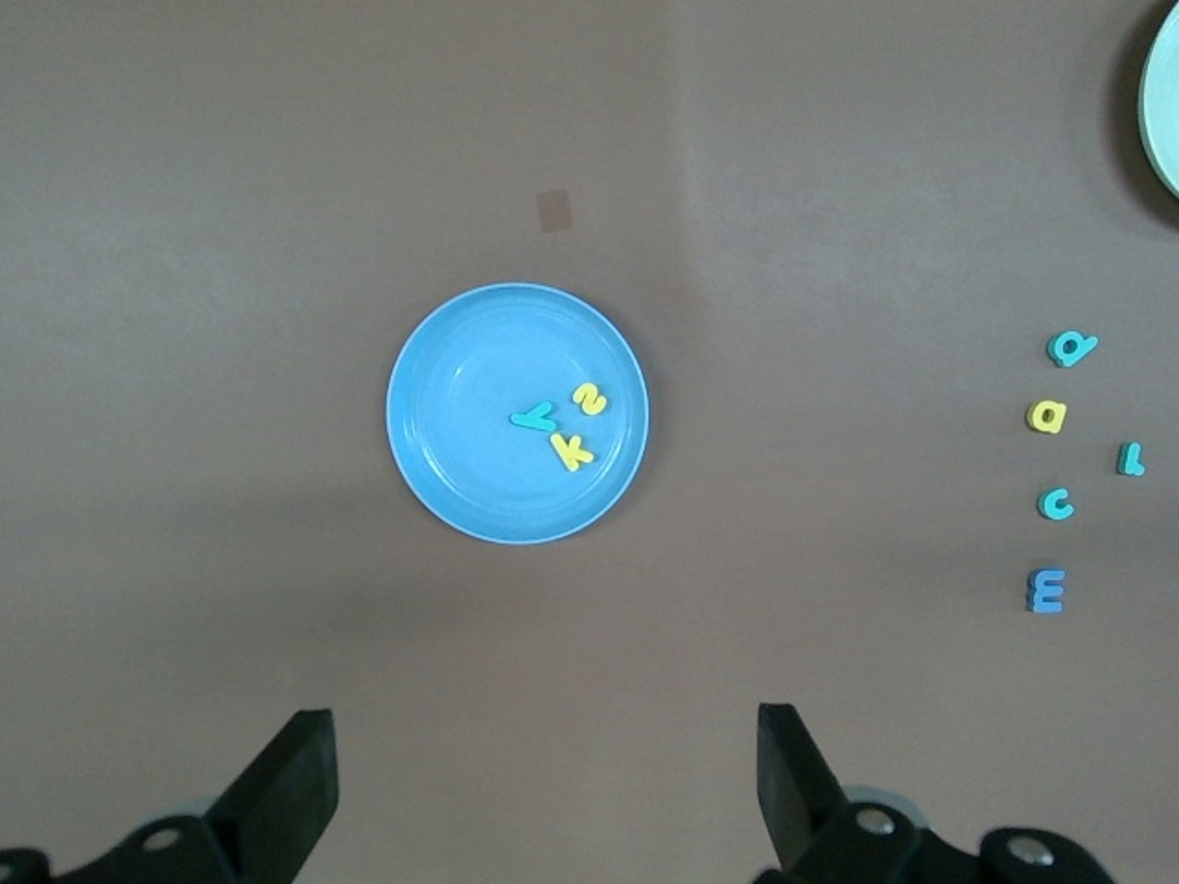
**Question:** Could you tell me the width of the blue plate seen at [509, 348], in cm?
**Answer:** ~19.7 centimeters.

**Question:** Checking: how far is the blue plate seen at [509, 348] from my camera right now, in cm?
**Answer:** ~55.1 centimeters.

